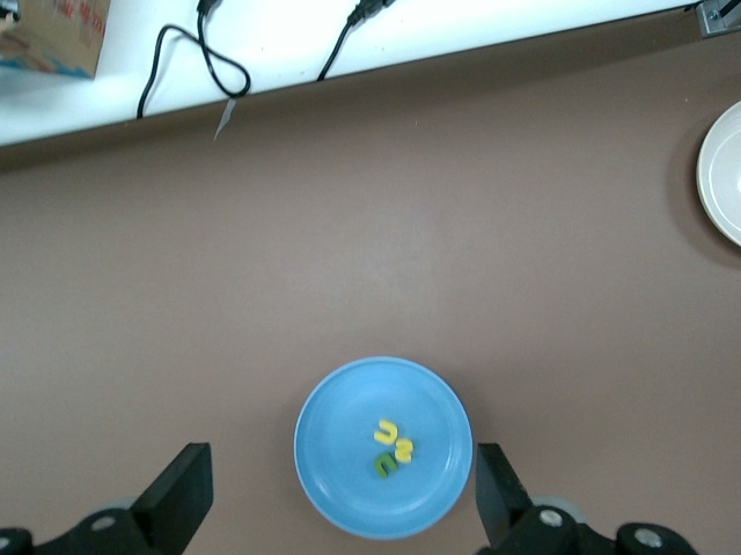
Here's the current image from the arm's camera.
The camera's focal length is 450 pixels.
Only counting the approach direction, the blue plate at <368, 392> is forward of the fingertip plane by 0.345 metres.
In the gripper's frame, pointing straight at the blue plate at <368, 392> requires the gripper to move down.
